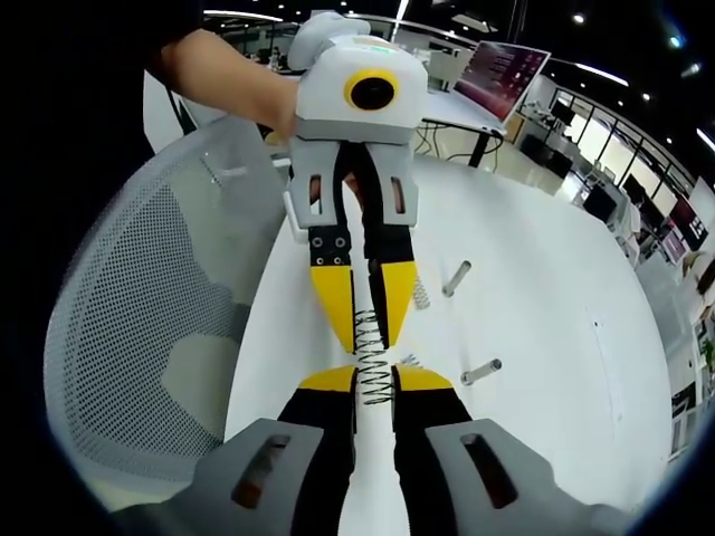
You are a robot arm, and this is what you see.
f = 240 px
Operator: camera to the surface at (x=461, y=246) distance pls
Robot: I'd estimate 358 millimetres.
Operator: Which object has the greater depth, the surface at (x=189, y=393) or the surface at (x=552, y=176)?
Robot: My answer is the surface at (x=552, y=176).
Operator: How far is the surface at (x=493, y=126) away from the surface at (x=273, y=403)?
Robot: 607 millimetres
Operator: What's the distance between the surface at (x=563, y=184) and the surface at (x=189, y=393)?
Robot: Around 5470 millimetres, point to point.
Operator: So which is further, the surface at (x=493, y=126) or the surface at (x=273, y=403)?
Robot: I'd go with the surface at (x=493, y=126).
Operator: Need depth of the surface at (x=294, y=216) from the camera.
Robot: 123 millimetres.
